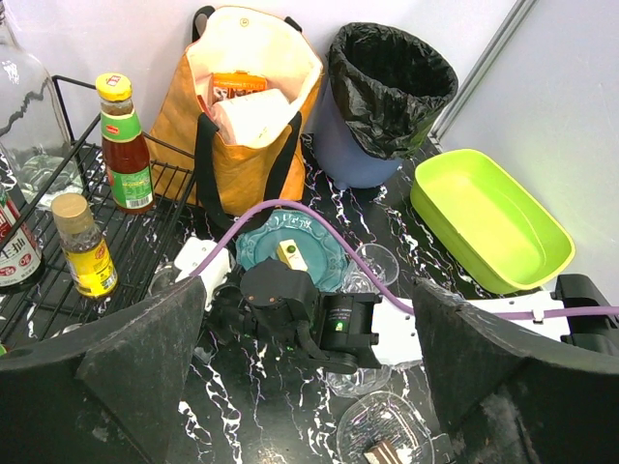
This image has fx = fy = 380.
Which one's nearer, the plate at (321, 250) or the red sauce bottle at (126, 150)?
the red sauce bottle
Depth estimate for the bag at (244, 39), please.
66.8cm
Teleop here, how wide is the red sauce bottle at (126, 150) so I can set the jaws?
4.7cm
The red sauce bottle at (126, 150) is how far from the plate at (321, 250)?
40.3cm
